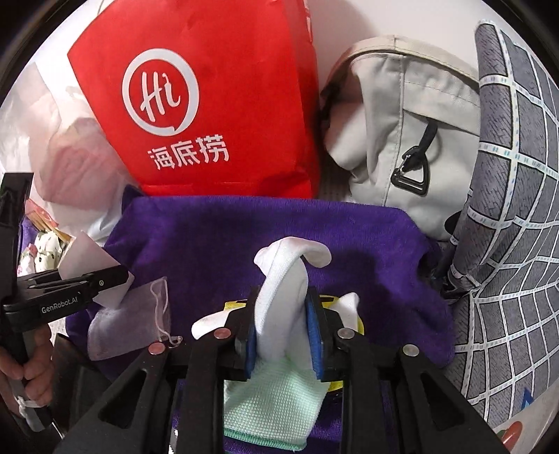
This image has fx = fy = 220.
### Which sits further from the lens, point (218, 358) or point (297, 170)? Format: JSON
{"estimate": "point (297, 170)"}

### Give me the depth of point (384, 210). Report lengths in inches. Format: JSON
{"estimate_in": 6.7}

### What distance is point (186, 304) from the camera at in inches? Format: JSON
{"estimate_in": 7.1}

